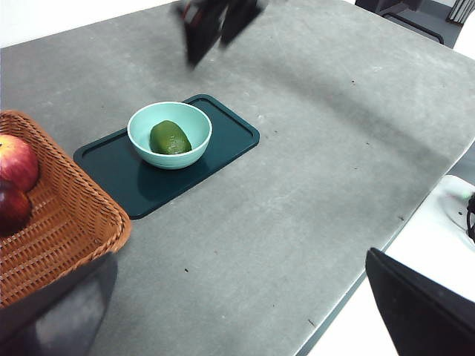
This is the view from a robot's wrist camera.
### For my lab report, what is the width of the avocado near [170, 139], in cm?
Close to 5.6 cm.

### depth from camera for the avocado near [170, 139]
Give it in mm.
About 501 mm from the camera.

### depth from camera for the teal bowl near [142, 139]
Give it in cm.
Close to 51.8 cm.

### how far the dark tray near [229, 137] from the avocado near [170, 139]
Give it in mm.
Around 114 mm, point to point.

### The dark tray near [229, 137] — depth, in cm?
Close to 57.5 cm.

